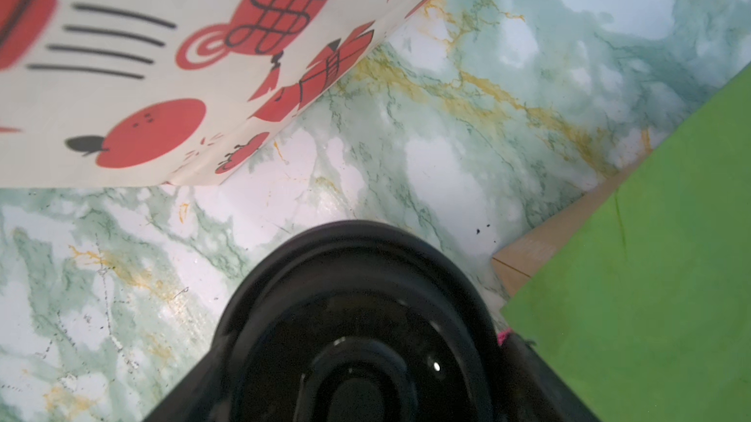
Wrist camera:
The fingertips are 0.115m off the table.
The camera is 0.213m above the table.
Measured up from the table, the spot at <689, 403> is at 0.063m.
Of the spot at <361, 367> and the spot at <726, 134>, the spot at <361, 367> is higher.
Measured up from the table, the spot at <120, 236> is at 0.000m.
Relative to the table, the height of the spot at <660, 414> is 0.065m.
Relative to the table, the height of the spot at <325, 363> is 0.129m.
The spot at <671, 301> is 0.065m above the table.
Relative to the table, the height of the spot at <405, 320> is 0.127m.
